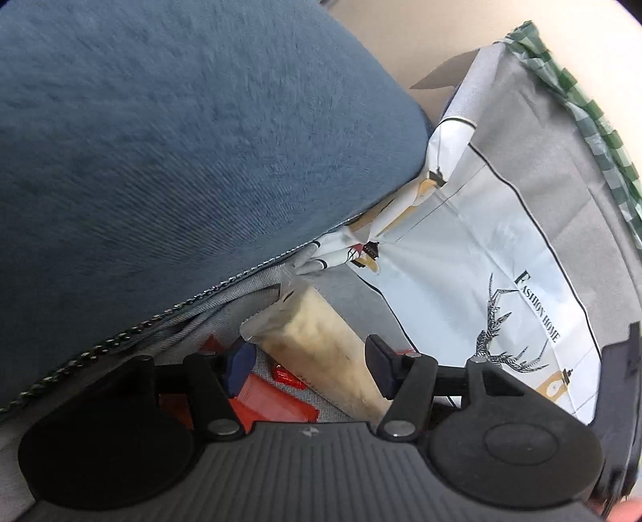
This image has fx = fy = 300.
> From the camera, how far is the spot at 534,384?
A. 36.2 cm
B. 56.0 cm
A
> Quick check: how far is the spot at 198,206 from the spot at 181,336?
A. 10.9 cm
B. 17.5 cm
A
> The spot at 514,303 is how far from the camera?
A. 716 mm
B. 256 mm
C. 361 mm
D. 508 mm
C
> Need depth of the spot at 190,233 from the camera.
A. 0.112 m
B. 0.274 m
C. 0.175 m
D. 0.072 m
D
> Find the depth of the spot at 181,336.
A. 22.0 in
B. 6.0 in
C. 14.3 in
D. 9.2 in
B
